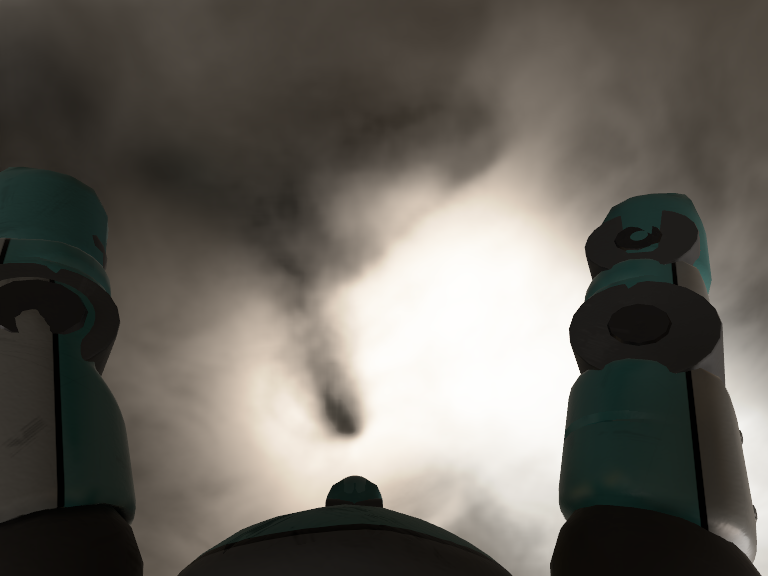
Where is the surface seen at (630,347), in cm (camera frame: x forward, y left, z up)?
(7.0, -4.1, -1.0)

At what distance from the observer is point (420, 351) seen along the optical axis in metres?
0.175

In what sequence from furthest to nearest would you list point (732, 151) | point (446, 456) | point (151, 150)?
point (446, 456), point (732, 151), point (151, 150)

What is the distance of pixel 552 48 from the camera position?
136mm

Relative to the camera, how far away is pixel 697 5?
13.8 cm

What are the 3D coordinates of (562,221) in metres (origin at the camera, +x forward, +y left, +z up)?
(0.162, -0.069, 0.026)

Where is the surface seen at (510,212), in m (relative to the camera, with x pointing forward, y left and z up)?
(0.157, -0.047, 0.028)

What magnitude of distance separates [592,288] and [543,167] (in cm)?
7.8

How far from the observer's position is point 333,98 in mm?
132

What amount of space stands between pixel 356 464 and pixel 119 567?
153 millimetres

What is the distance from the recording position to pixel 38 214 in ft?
0.262

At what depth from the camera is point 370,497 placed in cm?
15.9

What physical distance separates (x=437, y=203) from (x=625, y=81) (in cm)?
7.6

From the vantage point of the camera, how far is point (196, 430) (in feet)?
0.567

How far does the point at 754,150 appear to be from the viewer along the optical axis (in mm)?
163

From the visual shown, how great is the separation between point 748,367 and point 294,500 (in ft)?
0.766

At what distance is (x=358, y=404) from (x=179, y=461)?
7.9 centimetres

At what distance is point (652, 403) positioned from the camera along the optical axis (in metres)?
0.061

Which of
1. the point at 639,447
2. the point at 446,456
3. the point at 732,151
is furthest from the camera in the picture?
the point at 446,456

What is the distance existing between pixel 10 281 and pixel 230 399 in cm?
11.3

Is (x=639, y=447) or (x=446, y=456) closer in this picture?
(x=639, y=447)

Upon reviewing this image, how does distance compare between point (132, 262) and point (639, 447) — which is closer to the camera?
point (639, 447)

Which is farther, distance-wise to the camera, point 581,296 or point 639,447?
point 581,296
